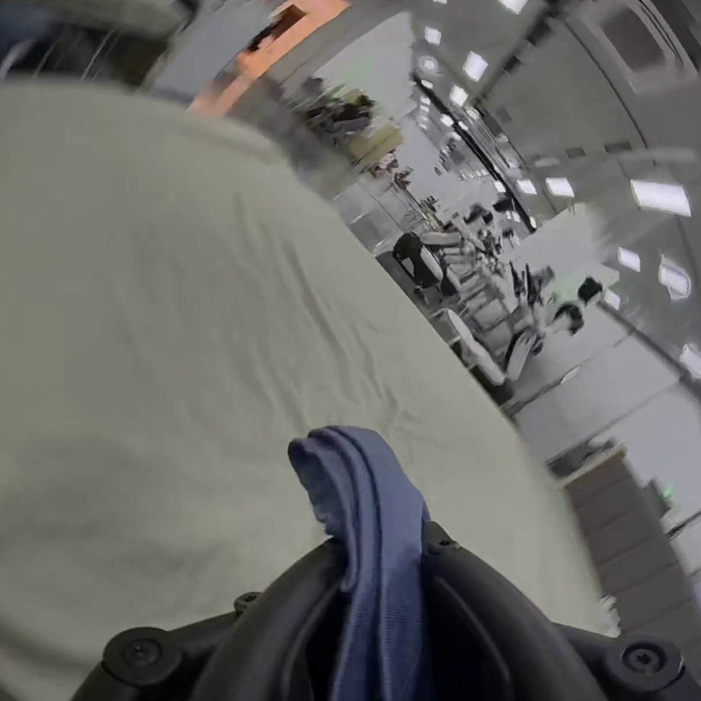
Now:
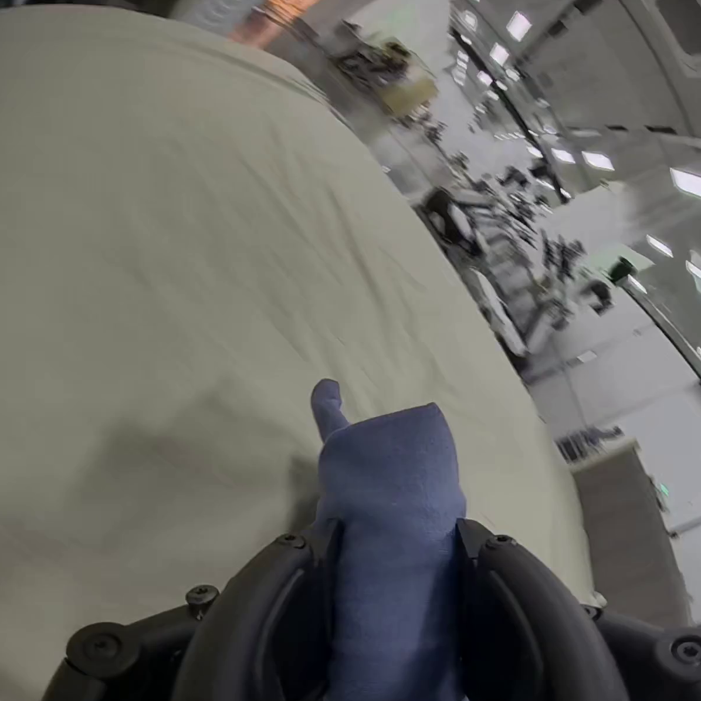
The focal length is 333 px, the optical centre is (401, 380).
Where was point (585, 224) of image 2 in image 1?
[551, 250]
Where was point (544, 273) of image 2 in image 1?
[515, 303]
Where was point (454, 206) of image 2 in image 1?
[425, 249]
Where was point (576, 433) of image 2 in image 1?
[568, 451]
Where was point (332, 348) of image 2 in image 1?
[291, 391]
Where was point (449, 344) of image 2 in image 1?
[412, 380]
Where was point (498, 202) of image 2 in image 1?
[467, 240]
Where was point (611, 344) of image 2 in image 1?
[592, 360]
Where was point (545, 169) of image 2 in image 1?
[510, 202]
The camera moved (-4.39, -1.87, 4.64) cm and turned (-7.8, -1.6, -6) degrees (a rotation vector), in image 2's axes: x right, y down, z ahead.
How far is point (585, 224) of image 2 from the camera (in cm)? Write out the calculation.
Match in image 1: (551, 250)
Lens distortion: too large to triangulate
Estimated depth ≈ 508.3 cm
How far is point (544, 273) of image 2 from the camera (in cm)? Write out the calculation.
Match in image 1: (515, 303)
Lens distortion: too large to triangulate
Estimated depth ≈ 354.3 cm
